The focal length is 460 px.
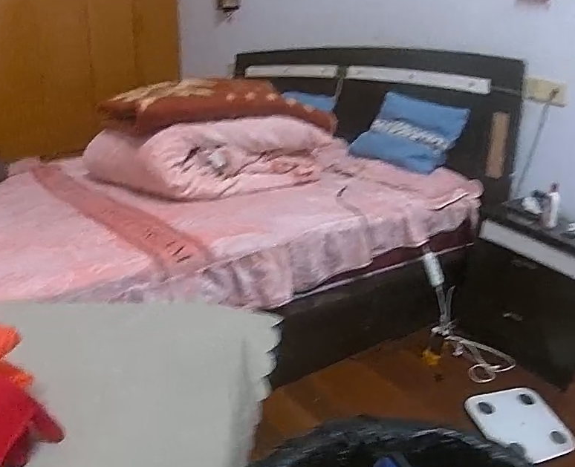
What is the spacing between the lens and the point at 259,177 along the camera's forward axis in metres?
1.415

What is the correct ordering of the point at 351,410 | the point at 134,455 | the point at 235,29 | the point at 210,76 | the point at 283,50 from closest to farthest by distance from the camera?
1. the point at 134,455
2. the point at 351,410
3. the point at 283,50
4. the point at 235,29
5. the point at 210,76

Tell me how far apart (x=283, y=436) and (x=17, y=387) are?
2.724ft

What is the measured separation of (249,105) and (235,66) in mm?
1726

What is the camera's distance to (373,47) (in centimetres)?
208.1

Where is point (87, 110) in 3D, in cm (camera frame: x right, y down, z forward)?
(-143.9, -99.4, 313.1)

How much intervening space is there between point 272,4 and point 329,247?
2.015 metres

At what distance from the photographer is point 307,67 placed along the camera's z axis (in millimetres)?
2424

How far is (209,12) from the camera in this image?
10.138 ft

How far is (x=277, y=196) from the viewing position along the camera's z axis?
4.481ft

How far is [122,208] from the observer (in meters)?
1.203

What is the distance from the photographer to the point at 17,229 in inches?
41.68

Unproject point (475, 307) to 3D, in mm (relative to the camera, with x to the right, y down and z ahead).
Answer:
(678, 227, 1517)

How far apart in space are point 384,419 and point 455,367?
1.136m

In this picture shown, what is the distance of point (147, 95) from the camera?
4.145ft

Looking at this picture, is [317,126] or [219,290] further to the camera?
[317,126]

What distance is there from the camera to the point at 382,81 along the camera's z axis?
2.061 metres

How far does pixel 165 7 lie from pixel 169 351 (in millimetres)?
3540

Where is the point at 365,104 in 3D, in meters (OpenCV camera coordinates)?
(0.396, -0.633, 2.142)

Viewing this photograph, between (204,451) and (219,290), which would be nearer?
(204,451)

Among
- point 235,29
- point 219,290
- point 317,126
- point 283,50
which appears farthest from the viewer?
point 235,29

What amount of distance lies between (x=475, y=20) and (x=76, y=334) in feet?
6.239

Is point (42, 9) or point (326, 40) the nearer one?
point (326, 40)
